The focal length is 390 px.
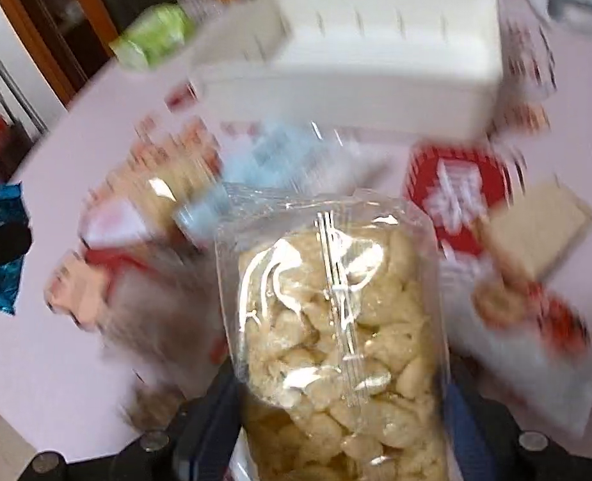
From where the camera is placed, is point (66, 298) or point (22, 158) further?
point (22, 158)

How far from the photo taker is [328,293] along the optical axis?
0.103 m

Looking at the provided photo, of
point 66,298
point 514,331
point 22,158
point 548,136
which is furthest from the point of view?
point 22,158

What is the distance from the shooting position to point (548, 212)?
252 millimetres

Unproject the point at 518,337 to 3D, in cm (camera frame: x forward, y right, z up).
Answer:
(18.4, 12.1, -5.2)

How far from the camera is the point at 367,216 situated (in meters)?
0.110

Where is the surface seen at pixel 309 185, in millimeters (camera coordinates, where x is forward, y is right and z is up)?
(316, 11, 45)

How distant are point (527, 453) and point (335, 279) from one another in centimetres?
6.4

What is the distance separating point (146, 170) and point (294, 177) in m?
0.206

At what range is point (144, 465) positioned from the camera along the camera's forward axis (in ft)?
0.215

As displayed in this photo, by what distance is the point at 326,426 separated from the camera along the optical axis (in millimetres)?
95

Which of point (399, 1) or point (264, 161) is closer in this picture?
point (264, 161)

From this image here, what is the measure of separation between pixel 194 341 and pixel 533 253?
0.241 m

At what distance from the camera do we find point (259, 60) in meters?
0.491

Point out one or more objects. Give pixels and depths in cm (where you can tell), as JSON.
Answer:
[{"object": "white bin", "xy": [360, 70], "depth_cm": 29.6}, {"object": "clear puffed-snack bag", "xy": [341, 339]}]

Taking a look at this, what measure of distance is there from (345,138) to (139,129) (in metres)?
0.291

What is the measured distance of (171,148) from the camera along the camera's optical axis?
43.8cm

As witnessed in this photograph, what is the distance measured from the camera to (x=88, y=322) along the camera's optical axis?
1.091 ft
